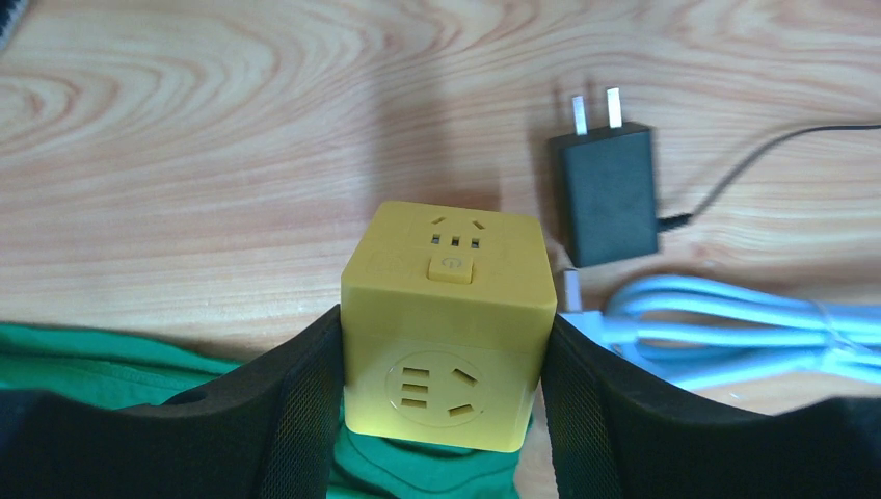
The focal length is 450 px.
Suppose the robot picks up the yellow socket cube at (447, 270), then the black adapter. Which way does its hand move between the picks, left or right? right
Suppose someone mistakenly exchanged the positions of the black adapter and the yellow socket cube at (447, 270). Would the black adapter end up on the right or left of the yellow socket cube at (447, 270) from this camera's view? left
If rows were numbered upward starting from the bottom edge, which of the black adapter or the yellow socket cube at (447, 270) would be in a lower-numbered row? the yellow socket cube
